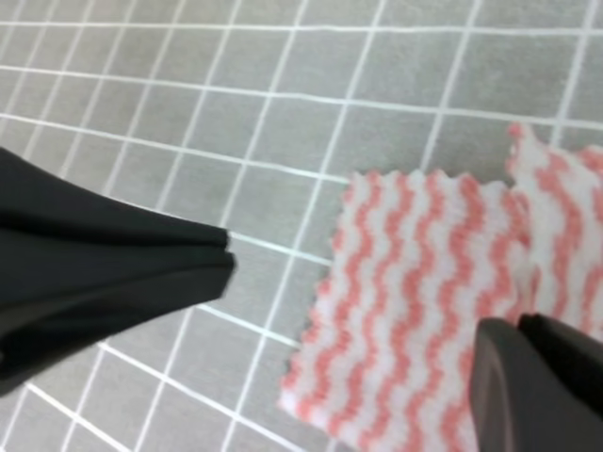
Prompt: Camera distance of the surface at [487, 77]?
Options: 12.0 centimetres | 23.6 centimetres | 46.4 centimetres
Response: 23.6 centimetres

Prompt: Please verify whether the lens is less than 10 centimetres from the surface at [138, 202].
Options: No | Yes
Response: No

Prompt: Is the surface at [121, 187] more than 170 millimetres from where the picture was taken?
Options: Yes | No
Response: Yes

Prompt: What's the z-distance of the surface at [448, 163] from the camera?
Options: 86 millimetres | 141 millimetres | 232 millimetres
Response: 232 millimetres

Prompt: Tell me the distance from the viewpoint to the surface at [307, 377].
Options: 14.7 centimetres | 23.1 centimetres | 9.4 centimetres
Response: 23.1 centimetres

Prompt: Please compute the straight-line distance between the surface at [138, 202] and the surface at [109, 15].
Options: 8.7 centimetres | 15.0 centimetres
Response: 15.0 centimetres

